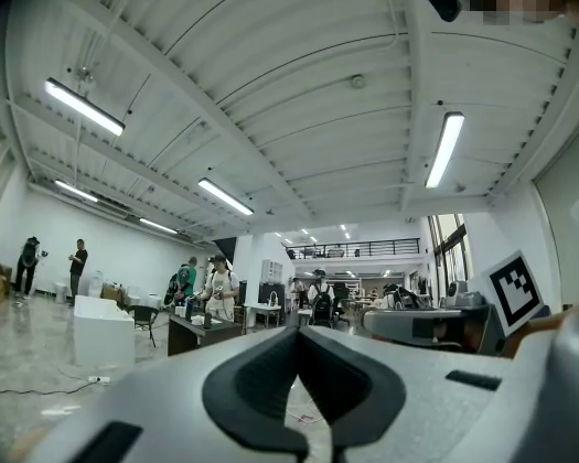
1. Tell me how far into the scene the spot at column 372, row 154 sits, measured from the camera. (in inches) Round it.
approximately 79in
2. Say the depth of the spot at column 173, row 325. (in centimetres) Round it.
approximately 155cm
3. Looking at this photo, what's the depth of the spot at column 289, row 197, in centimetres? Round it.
approximately 283cm
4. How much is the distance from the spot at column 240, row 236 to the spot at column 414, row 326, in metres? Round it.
approximately 4.78m
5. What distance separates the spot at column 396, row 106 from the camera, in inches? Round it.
approximately 51in
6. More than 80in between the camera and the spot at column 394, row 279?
yep
